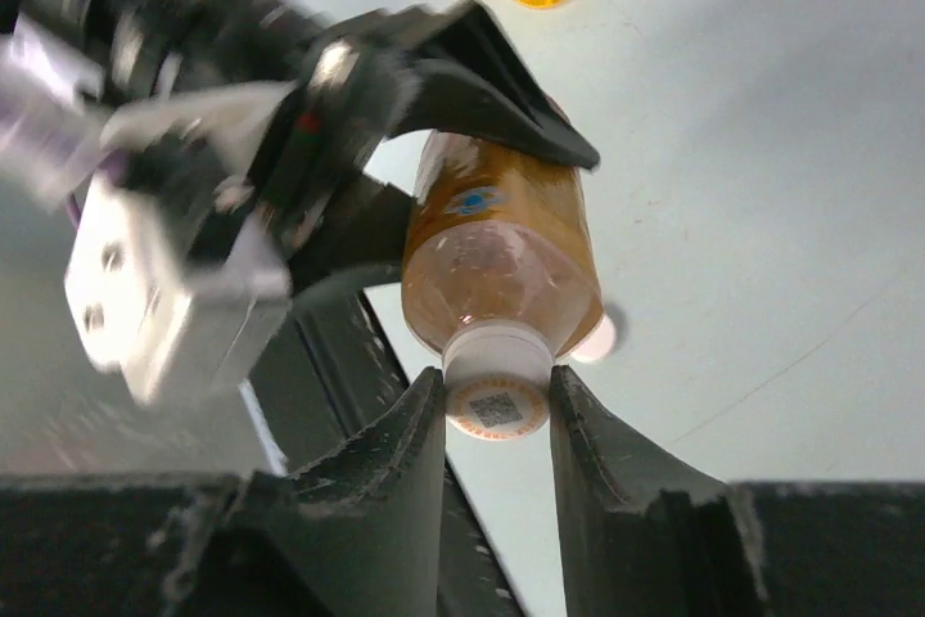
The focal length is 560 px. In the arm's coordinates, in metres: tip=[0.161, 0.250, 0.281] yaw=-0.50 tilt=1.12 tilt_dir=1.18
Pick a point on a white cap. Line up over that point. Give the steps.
White cap: pixel (499, 356)
Where the gripper would land: (498, 375)
Offset right in the image ~ 0.003 m
Offset up in the image ~ 0.004 m
Image right, in the arm's axes = (cos(yaw), sin(yaw)) = (cos(-0.50), sin(-0.50)) = (0.878, -0.479)
Image up, in the arm's axes = (-sin(yaw), cos(yaw)) = (0.479, 0.878)
Move = offset right * image right + offset up * image up = 0.003 * (0.878, -0.479) + 0.004 * (0.479, 0.878) = (0.005, 0.002) m
Goal = tip + move = (0.161, 0.250) + (0.005, 0.002) = (0.166, 0.252) m
Distance to move = sqrt(0.005**2 + 0.002**2) = 0.005 m
Lined up before moving (within 0.02 m)? 0.005 < 0.02, so yes
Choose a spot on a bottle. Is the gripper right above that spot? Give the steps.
Bottle: pixel (502, 305)
Where the gripper would land: (498, 375)
Offset right in the image ~ 0.001 m
Offset up in the image ~ 0.020 m
Image right, in the arm's axes = (cos(yaw), sin(yaw)) = (cos(-0.50), sin(-0.50)) = (0.878, -0.479)
Image up, in the arm's axes = (-sin(yaw), cos(yaw)) = (0.479, 0.878)
Move = offset right * image right + offset up * image up = 0.001 * (0.878, -0.479) + 0.020 * (0.479, 0.878) = (0.010, 0.017) m
Goal = tip + move = (0.161, 0.250) + (0.010, 0.017) = (0.171, 0.267) m
Distance to move = sqrt(0.010**2 + 0.017**2) = 0.01972 m
Lined up (within 0.02 m)? 0.01972 < 0.02, so yes
